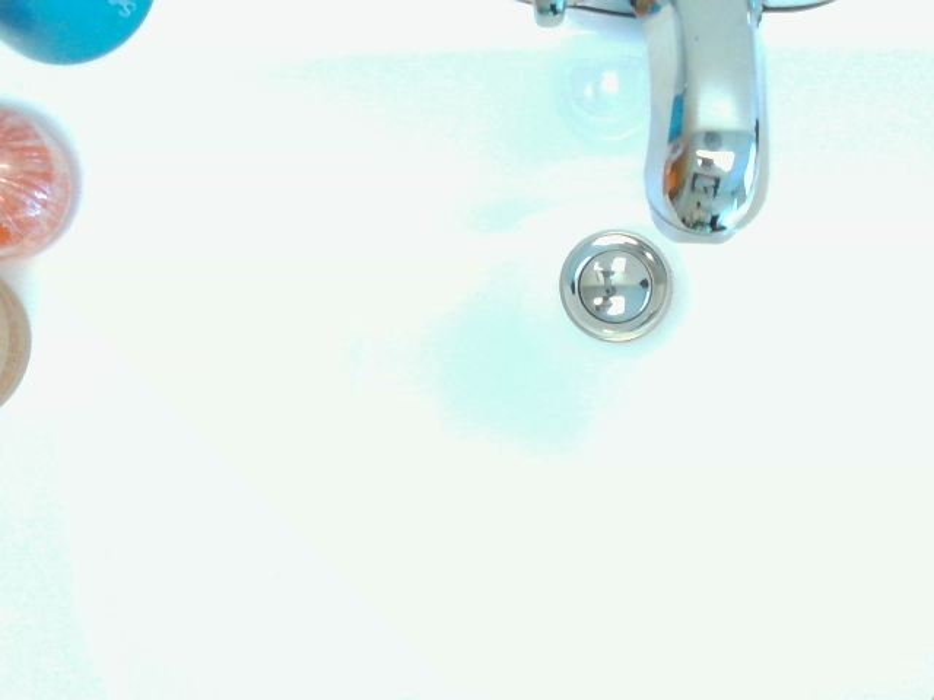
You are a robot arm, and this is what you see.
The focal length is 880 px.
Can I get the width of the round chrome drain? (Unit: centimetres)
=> 6.3 centimeters
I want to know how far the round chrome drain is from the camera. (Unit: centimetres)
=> 50.0 centimeters
